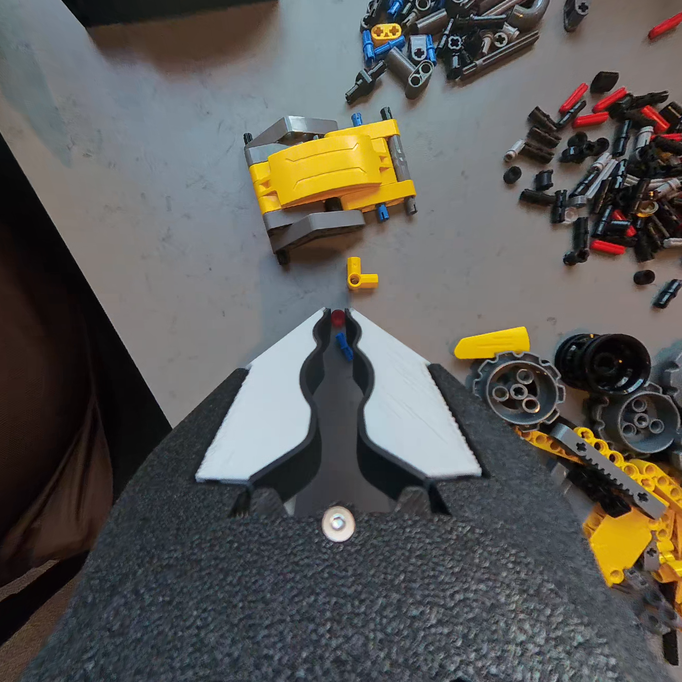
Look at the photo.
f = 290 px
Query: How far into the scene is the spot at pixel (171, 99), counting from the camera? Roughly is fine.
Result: The spot at pixel (171, 99) sits about 15 cm away.
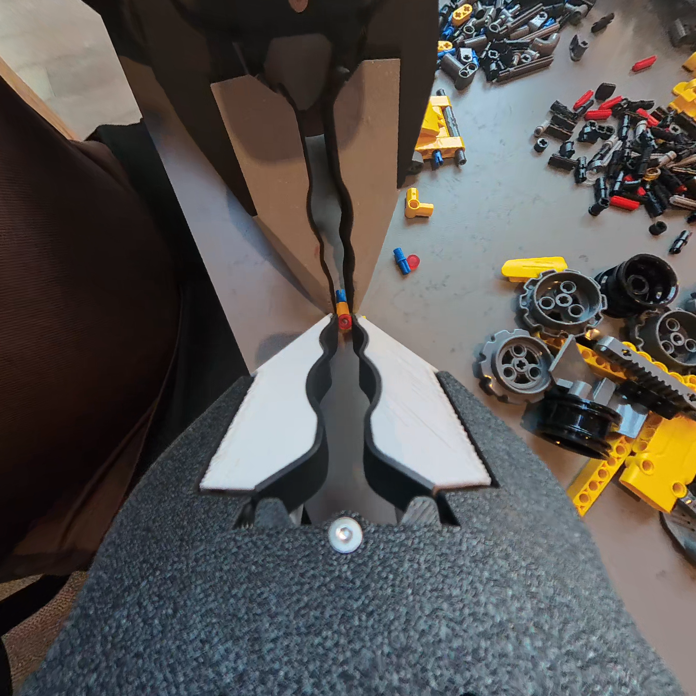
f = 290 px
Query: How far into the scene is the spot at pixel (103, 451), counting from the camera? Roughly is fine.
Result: The spot at pixel (103, 451) sits about 21 cm away.
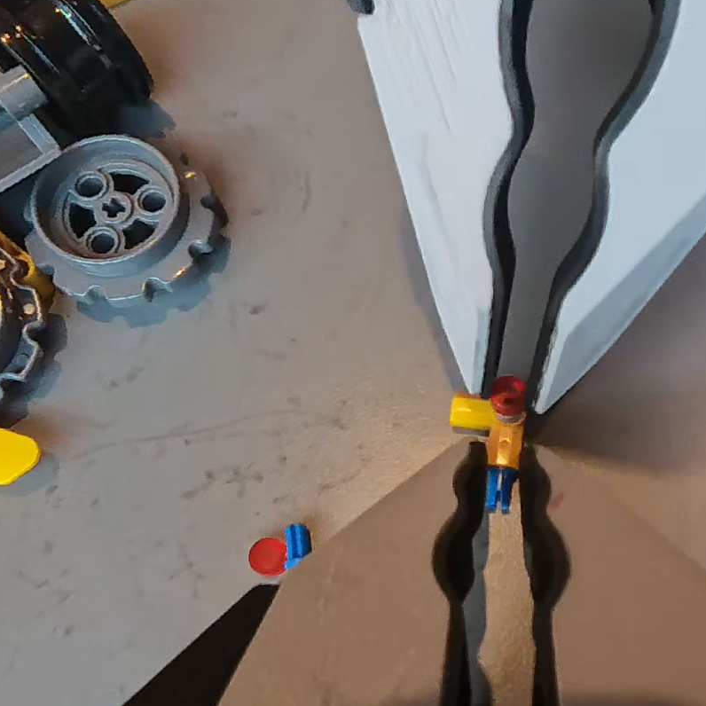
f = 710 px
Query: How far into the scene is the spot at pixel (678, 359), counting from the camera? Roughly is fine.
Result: The spot at pixel (678, 359) sits about 15 cm away.
